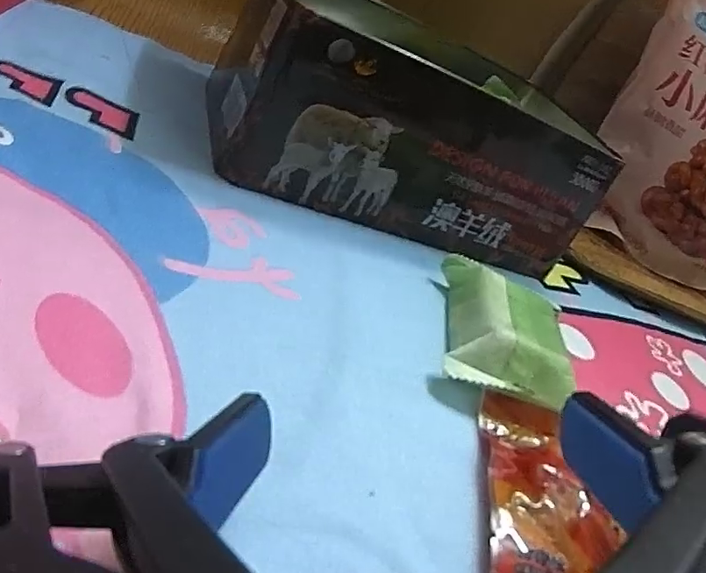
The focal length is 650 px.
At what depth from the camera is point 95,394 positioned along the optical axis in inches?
6.37

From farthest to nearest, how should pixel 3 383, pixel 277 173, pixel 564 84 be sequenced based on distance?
pixel 564 84 → pixel 277 173 → pixel 3 383

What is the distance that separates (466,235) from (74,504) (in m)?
0.26

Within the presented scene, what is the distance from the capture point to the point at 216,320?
208 millimetres

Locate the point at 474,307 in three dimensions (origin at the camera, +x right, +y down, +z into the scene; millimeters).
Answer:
(49, 9, 264)

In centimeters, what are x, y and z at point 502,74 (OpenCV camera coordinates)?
(9.6, -13.7, 40.0)

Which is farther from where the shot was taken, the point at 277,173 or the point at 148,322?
the point at 277,173

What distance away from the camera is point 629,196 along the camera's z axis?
0.45 meters

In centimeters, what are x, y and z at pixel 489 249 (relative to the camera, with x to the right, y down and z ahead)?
(7.1, -1.9, 33.5)

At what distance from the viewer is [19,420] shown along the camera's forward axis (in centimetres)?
14.4

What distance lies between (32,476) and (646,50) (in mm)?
471

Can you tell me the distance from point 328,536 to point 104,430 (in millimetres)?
64

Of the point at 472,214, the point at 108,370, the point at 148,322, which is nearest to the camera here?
the point at 108,370

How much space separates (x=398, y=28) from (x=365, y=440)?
262mm

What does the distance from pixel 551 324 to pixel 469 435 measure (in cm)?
7.7

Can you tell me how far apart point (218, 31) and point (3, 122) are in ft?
0.66

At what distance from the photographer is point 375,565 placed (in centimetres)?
16.3

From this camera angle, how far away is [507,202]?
31.8 cm

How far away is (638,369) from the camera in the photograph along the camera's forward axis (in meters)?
0.33

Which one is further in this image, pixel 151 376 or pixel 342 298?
pixel 342 298

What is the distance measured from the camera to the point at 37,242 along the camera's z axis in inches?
7.44

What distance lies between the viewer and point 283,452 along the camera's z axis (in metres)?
0.18
